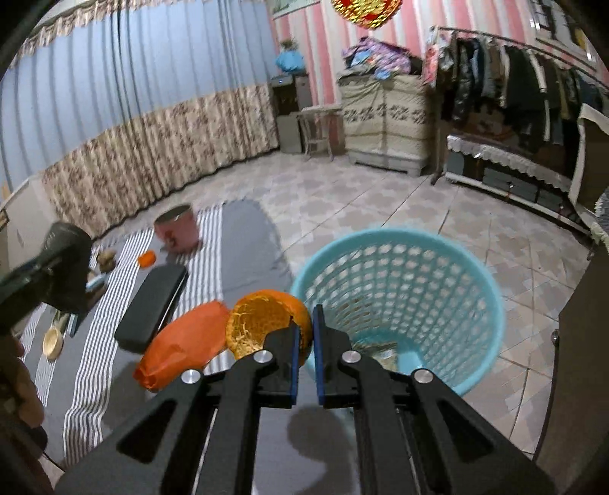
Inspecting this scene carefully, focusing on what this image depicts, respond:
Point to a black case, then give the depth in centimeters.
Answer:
[152, 305], 26.1 centimeters

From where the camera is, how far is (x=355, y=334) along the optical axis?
420mm

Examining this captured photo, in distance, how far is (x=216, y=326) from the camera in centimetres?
23.5

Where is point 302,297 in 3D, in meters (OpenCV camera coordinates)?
(-0.003, 0.052, 0.257)

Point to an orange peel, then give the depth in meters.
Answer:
[263,320], 0.110 meters

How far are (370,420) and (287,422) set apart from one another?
0.150m

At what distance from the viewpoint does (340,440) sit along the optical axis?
0.449ft

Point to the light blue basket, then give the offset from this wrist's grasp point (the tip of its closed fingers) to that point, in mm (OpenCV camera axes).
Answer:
(404, 301), offset (168, 52, 243)

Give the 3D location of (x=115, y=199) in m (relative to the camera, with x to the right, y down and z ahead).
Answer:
(-1.873, -0.499, 1.716)

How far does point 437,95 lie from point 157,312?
7.122 feet

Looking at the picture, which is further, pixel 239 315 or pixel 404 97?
pixel 404 97

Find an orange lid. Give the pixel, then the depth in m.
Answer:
(147, 259), 0.362 m

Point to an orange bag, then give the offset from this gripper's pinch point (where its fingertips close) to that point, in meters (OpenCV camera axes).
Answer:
(183, 343), offset (-0.128, 0.060, 0.076)

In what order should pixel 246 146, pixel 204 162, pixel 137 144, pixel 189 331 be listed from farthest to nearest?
pixel 246 146
pixel 204 162
pixel 137 144
pixel 189 331

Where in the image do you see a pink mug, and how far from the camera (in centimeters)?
(177, 229), 34.4 centimeters

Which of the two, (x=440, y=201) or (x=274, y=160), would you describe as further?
(x=274, y=160)

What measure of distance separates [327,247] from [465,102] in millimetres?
1624

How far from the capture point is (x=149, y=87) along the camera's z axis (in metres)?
1.503

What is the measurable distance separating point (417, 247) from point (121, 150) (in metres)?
2.478

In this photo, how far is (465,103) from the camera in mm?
1068

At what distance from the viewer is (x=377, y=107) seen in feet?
5.264

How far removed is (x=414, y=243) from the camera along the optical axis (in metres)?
0.315

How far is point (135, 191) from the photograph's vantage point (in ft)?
6.078
